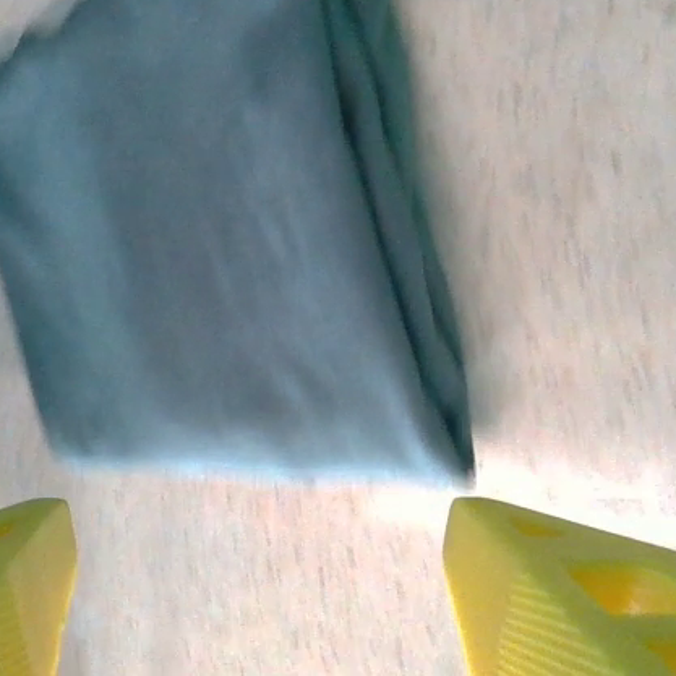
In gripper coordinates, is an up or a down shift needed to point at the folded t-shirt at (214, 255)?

down

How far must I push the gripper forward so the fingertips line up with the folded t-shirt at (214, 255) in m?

0.154

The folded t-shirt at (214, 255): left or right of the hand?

left

